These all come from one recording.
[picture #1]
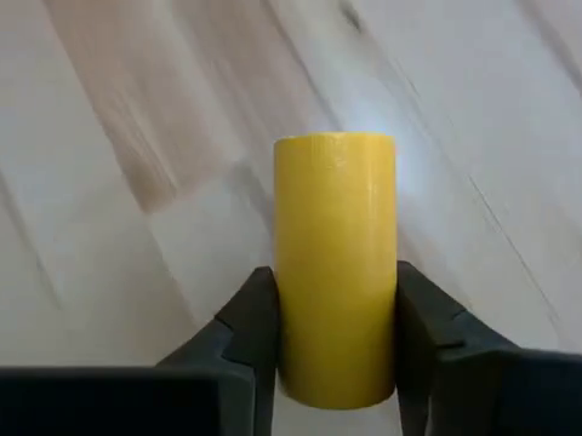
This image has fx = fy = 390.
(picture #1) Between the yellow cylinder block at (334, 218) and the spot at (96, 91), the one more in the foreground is the yellow cylinder block at (334, 218).
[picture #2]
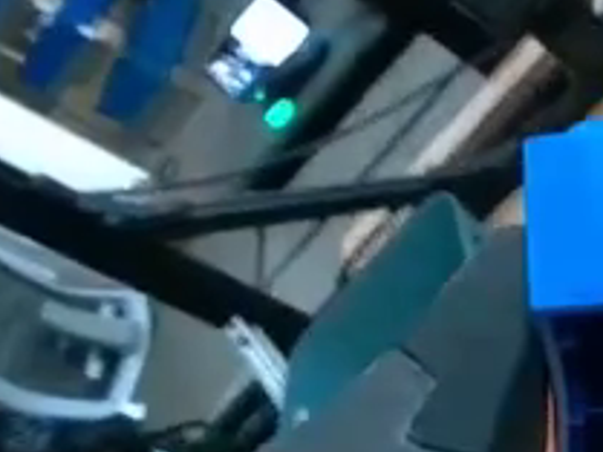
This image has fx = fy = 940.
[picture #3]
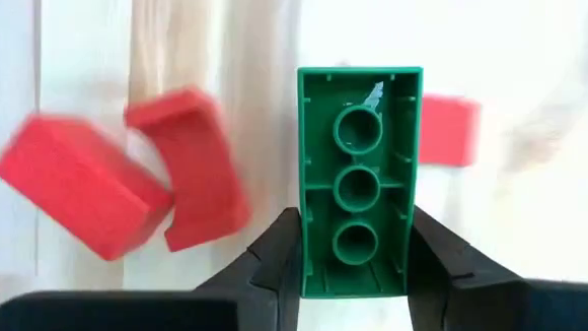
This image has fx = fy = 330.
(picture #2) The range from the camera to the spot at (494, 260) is 9.4 centimetres.
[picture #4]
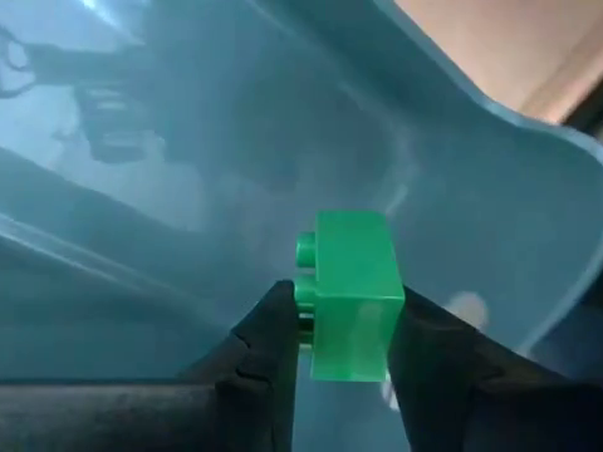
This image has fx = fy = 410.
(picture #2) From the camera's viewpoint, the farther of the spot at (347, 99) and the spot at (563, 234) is the spot at (347, 99).
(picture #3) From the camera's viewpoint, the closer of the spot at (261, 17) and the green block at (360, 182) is the green block at (360, 182).
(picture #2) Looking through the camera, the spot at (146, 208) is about 77.9 centimetres away.
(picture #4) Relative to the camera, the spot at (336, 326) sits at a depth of 9.1 centimetres.
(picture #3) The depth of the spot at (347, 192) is 9.3 centimetres.
